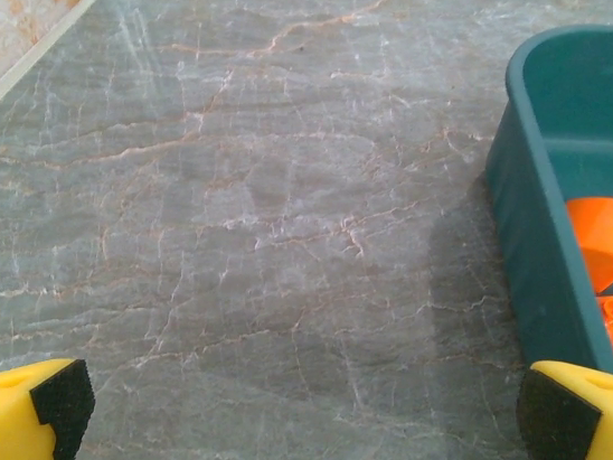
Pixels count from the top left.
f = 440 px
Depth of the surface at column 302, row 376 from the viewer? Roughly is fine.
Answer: 173mm.
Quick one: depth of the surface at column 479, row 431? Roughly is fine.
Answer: 163mm.
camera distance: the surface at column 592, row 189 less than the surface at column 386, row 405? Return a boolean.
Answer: False
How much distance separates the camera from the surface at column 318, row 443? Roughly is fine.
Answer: 160mm.
